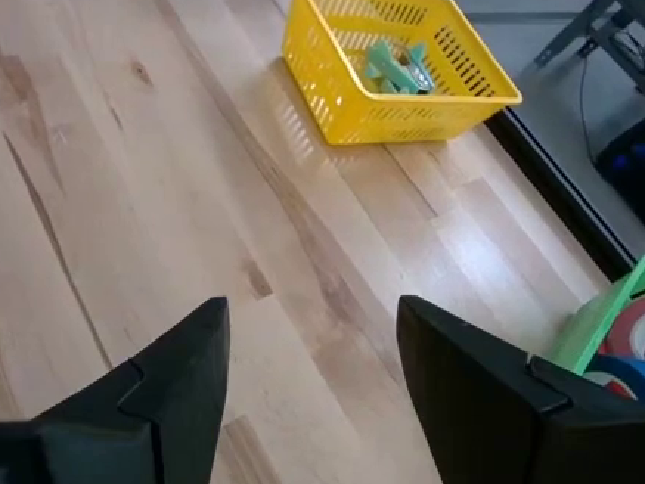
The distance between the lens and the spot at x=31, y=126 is 8.8 inches.
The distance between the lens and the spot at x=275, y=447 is 8.1 inches.
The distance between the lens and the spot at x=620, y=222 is 97.8 inches.
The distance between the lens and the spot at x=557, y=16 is 134.4 inches.
